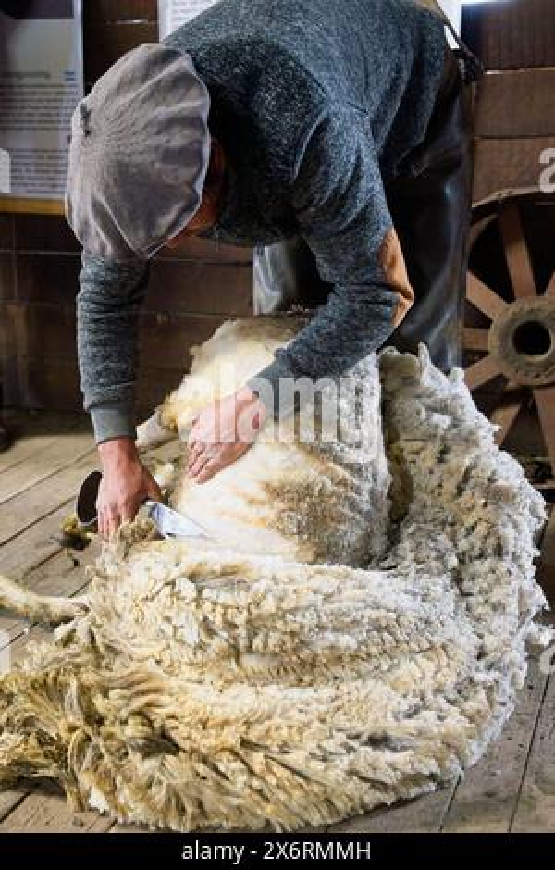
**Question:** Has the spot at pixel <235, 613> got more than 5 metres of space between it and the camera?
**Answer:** No.

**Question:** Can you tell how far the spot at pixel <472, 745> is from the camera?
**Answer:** Approximately 2.23 metres.

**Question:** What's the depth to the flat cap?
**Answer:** Its depth is about 2.06 metres.

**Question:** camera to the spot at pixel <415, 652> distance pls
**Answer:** About 2.25 metres from the camera.

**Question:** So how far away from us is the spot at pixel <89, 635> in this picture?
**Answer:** Depth: 2.38 metres.

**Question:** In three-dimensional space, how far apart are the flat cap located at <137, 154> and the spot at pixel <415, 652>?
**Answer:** roughly 0.78 metres

